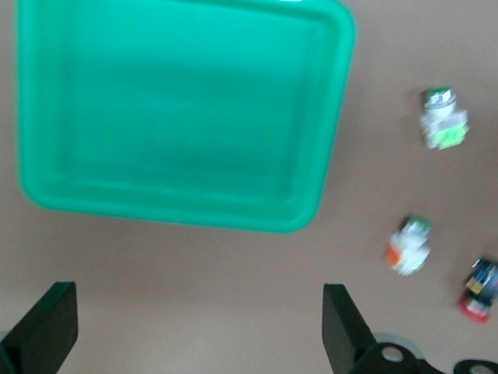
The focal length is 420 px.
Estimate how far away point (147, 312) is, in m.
0.558
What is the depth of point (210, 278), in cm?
54.5
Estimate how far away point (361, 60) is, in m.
0.459
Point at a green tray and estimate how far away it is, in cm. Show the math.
Location: (179, 97)
Edges: (19, 79), (336, 121)
Span in pixels = sqrt((336 - 19)^2 + (121 - 79)^2) = 320 px
True span: about 33.1 cm
Depth = focal length * true span / span in pixels = 420 * 33.1 / 320 = 43.4 cm
